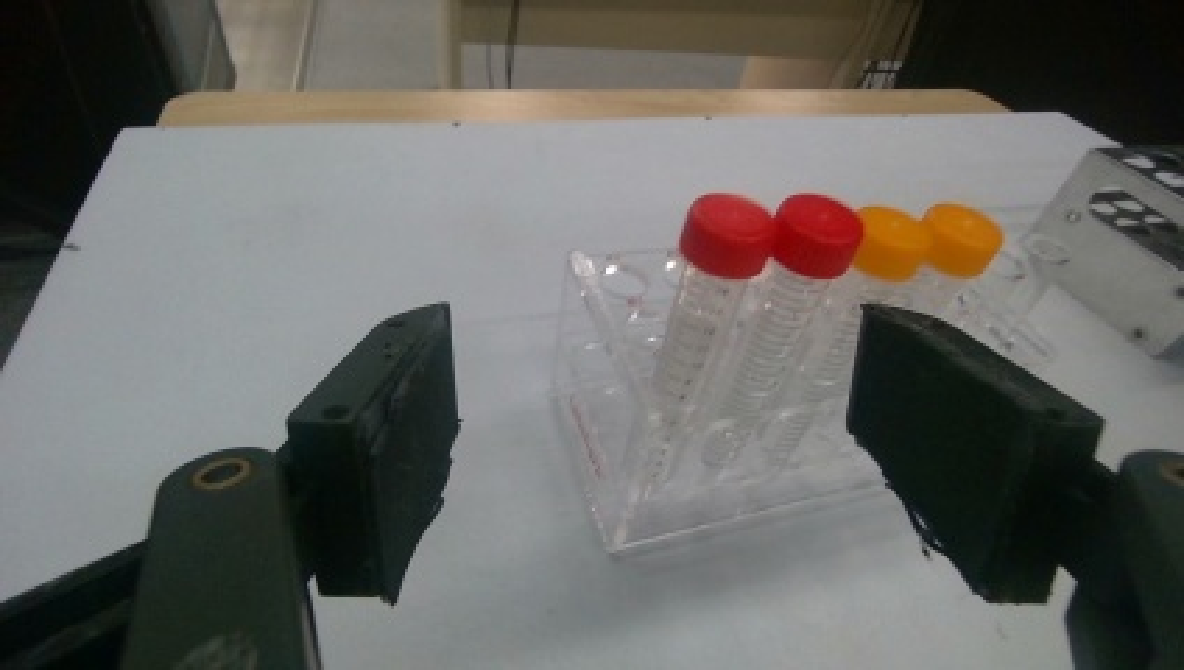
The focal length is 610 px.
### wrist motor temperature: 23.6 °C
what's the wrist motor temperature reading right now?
23.6 °C

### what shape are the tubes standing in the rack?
they're long, thin cylinders.

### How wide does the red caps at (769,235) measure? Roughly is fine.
about 2 cm

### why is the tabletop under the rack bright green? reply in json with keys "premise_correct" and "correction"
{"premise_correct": false, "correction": "the tabletop isn't green, it's a pale whitish grey"}

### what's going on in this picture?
a dark two-jaw gripper is open in front of a clear rack holding capped tubes on a pale table.

